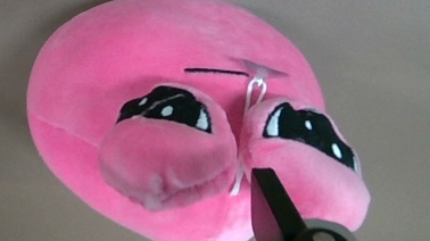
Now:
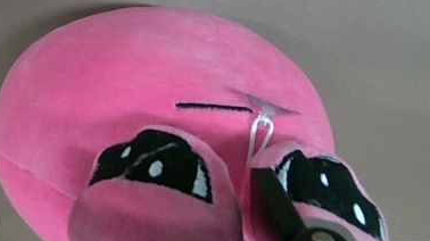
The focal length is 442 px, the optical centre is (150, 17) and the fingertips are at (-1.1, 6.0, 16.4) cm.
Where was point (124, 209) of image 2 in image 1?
[142, 137]
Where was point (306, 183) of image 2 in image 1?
[294, 127]
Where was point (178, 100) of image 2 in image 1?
[185, 66]
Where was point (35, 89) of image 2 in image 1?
[65, 60]
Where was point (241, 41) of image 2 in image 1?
[241, 20]
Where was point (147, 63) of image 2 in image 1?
[159, 36]
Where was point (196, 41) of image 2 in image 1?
[201, 19]
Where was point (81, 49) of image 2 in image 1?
[103, 27]
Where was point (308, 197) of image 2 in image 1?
[295, 136]
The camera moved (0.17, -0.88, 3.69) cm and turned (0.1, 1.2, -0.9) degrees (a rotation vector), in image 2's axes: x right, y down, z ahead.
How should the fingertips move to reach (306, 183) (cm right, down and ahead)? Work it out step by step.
Match in image 1: (294, 127)
Lens distortion: small
Without the rotation = (294, 127) rotated by (-0.1, -1.2, 0.9) degrees = (282, 129)
Parallax in y = 129 - 183 = -54 px
Pixels from centre = 129 - 17 = 112 px
Depth = (focal length × move down - pixels from centre × move ahead) / parallax = (442 × (-0.88) - 112 × 3.69) / (-54) = (-388.96 - 413.28) / (-54) = -802.24 / (-54) = 14.9 cm
Right of the camera = (x - centre x) × depth / focal length = (306 - 150) × 14.9 / 442 = 5.3 cm
Down from the camera = (y - centre y) × depth / focal length = (183 - 17) × 14.9 / 442 = 5.6 cm
Offset = (right, down, depth) - fingertips = (5.3, 5.6, 14.9) - (-1.1, 6.0, 16.4) = (6.4, -0.4, -1.5) cm
Is that point where the fingertips would close? no
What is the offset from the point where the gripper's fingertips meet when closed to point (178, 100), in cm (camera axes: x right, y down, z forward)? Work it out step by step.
Match in image 1: (185, 66)
Lens distortion: small
Without the rotation = (185, 66) rotated by (-0.1, -1.2, 0.9) degrees = (175, 67)
Parallax in y = 67 - 100 = -33 px
Pixels from centre = 67 - 17 = 50 px
Depth = (focal length × move down - pixels from centre × move ahead) / parallax = (442 × (-0.88) - 50 × 3.69) / (-33) = (-388.96 - 184.5) / (-33) = -573.46 / (-33) = 17.4 cm
Right of the camera = (x - centre x) × depth / focal length = (178 - 150) × 17.4 / 442 = 1.1 cm
Down from the camera = (y - centre y) × depth / focal length = (100 - 17) × 17.4 / 442 = 3.3 cm
Offset = (right, down, depth) - fingertips = (1.1, 3.3, 17.4) - (-1.1, 6.0, 16.4) = (2.2, -2.7, 1.0) cm
Is that point where the fingertips would close? no
